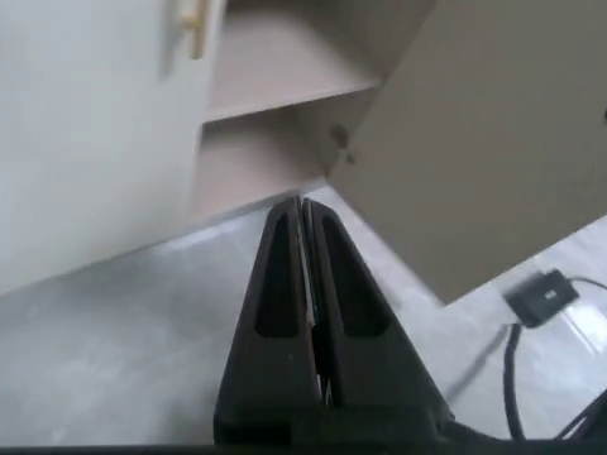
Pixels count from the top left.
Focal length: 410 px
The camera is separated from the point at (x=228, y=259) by 900 millimetres.
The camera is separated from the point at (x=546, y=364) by 1091 millimetres.
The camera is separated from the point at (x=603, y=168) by 580 millimetres.
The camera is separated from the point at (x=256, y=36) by 709 millimetres.
